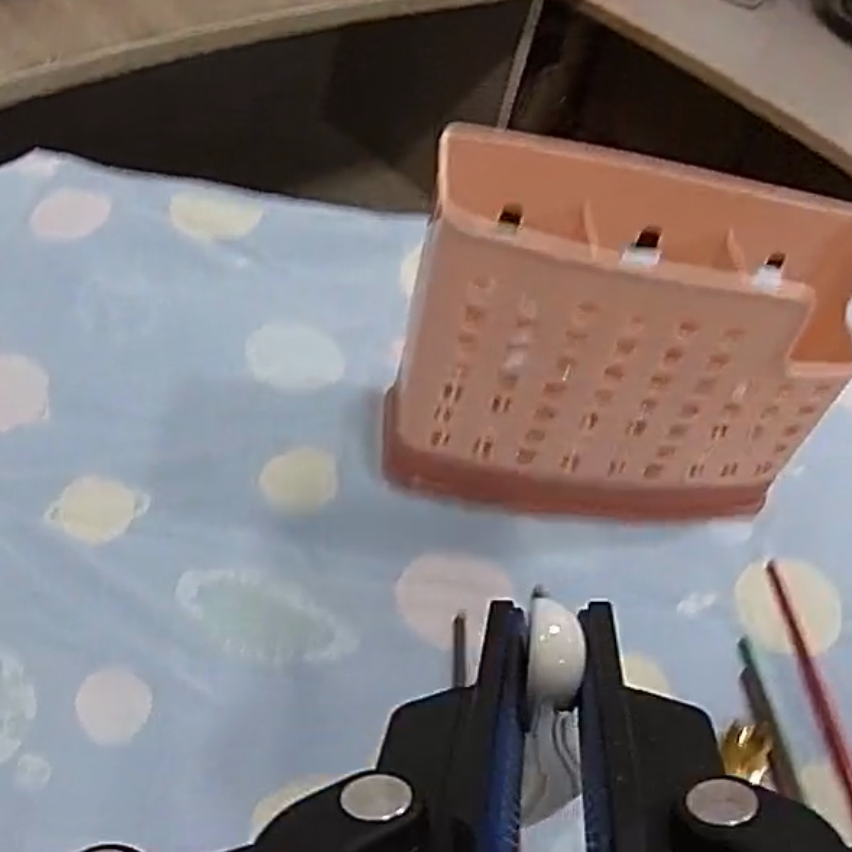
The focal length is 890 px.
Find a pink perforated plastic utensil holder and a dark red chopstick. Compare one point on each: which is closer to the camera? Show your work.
Pink perforated plastic utensil holder: pixel (625, 339), depth ≈ 31.8 cm
Dark red chopstick: pixel (810, 679), depth ≈ 36.5 cm
Depths: 31.8 < 36.5
Closer: pink perforated plastic utensil holder
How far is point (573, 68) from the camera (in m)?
1.015
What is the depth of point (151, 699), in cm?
28.8
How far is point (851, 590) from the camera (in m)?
0.405
